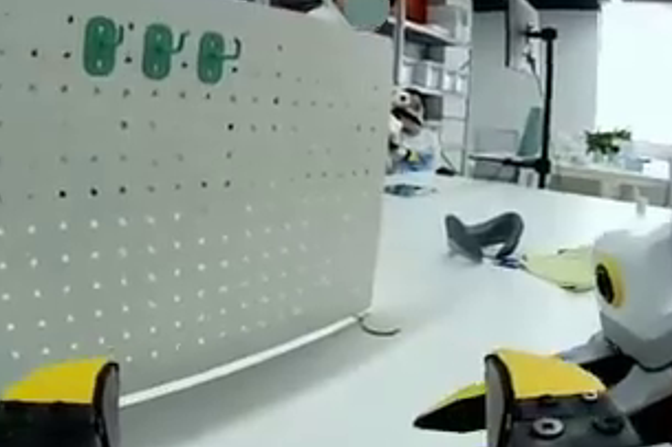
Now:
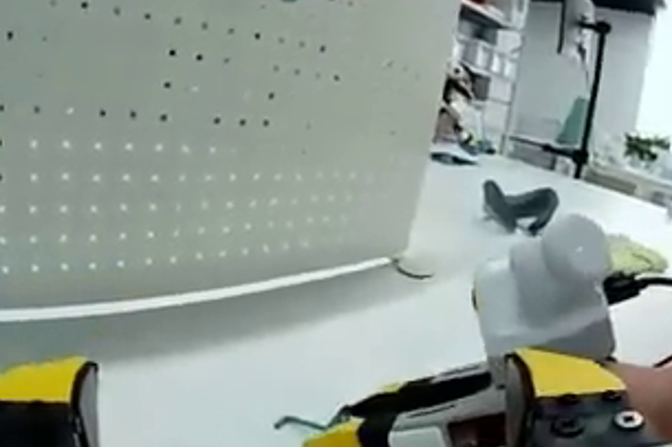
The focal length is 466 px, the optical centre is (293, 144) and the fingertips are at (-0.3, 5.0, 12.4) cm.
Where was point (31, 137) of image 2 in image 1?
out of view
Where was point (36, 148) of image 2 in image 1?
out of view
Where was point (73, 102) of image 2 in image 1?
[3, 221]
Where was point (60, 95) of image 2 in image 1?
out of view
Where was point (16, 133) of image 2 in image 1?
out of view
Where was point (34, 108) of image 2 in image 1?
out of view
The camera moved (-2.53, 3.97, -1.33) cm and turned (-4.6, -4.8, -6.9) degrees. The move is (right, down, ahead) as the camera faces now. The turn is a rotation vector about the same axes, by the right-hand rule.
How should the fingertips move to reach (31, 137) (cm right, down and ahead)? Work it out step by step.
In image 1: out of view, so can't triangulate
Estimated depth: about 30.4 cm
Right of the camera: about -19.2 cm
Down from the camera: about -0.5 cm
Offset = (right, down, depth) - fingertips = (-19.2, -0.5, 30.4) - (-0.3, 5.0, 12.4) = (-18.9, -5.5, 18.0) cm
Between the fingers? no
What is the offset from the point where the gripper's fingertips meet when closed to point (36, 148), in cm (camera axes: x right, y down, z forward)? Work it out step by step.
In image 1: out of view, so can't triangulate
Estimated depth: about 30.8 cm
Right of the camera: about -19.0 cm
Down from the camera: about 0.3 cm
Offset = (right, down, depth) - fingertips = (-19.0, 0.3, 30.8) - (-0.3, 5.0, 12.4) = (-18.7, -4.7, 18.4) cm
Between the fingers? no
